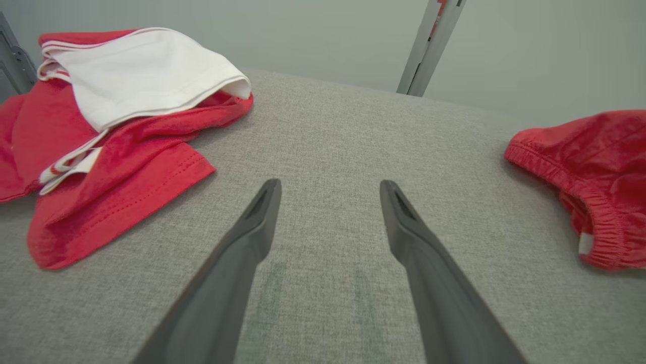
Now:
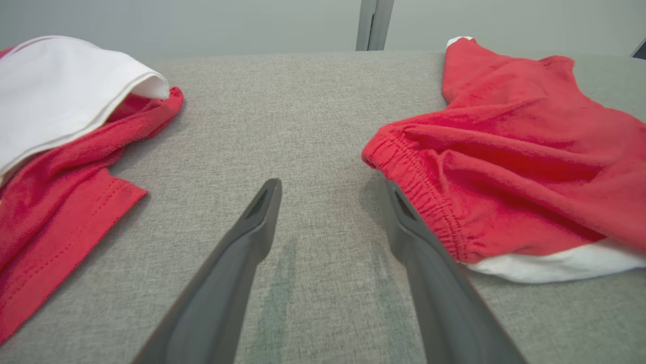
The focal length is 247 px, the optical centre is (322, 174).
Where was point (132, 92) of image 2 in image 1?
[222, 88]
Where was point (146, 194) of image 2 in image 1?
[214, 171]
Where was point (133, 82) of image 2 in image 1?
[226, 80]
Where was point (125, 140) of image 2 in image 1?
[206, 124]
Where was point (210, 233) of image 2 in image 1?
hidden
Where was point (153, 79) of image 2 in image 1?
[242, 81]
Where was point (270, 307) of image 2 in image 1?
[304, 286]
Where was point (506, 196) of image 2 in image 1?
moved
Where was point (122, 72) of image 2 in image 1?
[219, 71]
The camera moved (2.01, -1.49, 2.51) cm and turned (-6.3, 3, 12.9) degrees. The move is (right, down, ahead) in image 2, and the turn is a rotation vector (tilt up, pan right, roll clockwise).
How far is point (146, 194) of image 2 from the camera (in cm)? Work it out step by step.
In image 1: (214, 171)
Lens distortion: small
Corrected for the turn = (214, 171) rotated by (6.3, -3, -12.9) degrees = (197, 170)
Shift in x = 197 - 146 = 51 px
Pixels from centre = 197 - 322 = -125 px
Depth = (focal length * move right - pixels from centre * move ahead) / shift = (247 * 2.01 - (-125) * 2.51) / 51 = (496.47 - (-313.75)) / 51 = 810.22 / 51 = 15.9 cm
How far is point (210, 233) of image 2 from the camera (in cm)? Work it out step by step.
In image 1: hidden, so can't triangulate
Depth by eye ≈ 13.8 cm
